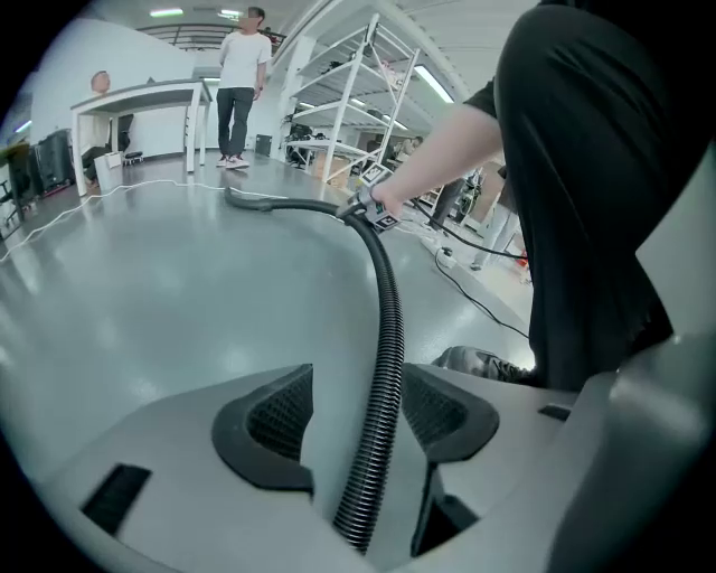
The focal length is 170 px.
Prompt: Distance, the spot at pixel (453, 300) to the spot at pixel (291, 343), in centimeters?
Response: 44.4 cm

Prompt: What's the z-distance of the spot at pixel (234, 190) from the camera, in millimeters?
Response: 664 mm

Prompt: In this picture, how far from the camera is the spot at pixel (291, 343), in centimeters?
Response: 23.7 cm

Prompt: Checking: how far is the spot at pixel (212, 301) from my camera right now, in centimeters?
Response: 23.6 cm

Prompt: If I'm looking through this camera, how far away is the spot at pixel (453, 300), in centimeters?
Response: 46.0 cm

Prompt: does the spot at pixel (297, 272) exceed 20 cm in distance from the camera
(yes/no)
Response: Yes

